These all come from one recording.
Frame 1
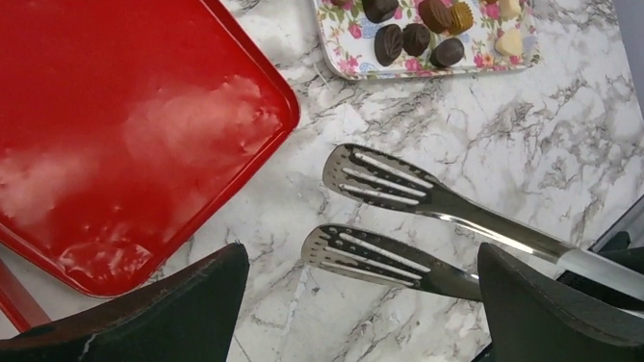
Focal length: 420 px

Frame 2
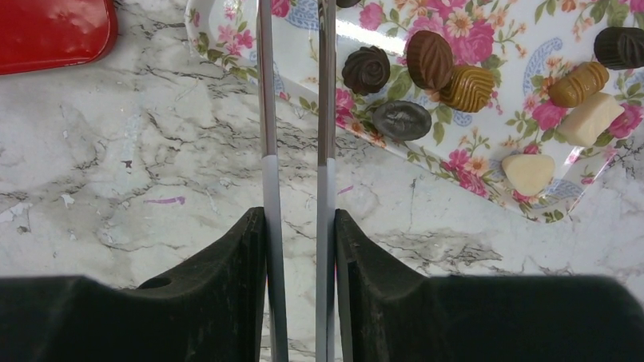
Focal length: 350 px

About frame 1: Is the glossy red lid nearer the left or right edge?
left
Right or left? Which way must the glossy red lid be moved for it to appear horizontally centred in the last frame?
right
